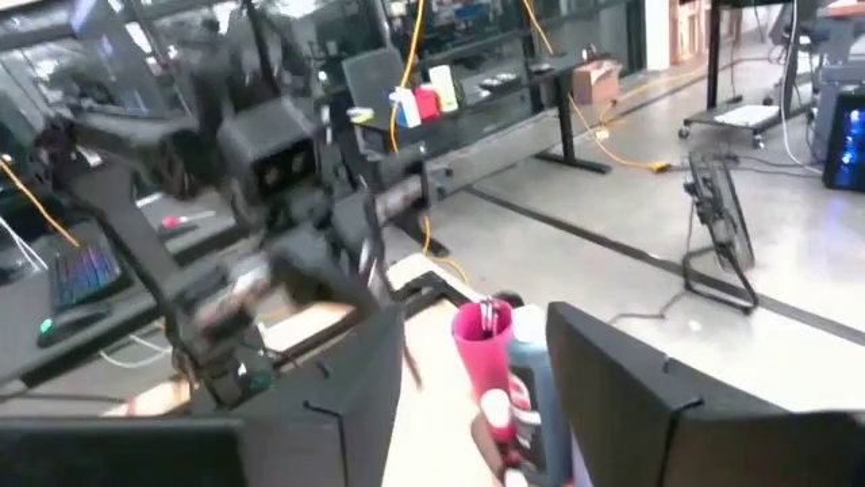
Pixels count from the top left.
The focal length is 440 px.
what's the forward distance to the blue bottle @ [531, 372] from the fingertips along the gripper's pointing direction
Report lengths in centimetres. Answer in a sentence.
Moving straight along its axis, the tool tip reaches the level of the blue bottle @ [531, 372] after 22.6 cm.
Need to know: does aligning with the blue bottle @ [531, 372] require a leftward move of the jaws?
no
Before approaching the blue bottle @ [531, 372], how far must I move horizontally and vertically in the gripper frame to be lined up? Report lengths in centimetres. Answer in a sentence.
The alignment correction needed for the blue bottle @ [531, 372] in the gripper frame is 6.8 cm right and 18.6 cm down.
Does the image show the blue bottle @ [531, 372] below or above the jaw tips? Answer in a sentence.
In the image, the blue bottle @ [531, 372] is below the jaw tips.
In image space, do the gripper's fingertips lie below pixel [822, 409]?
No.
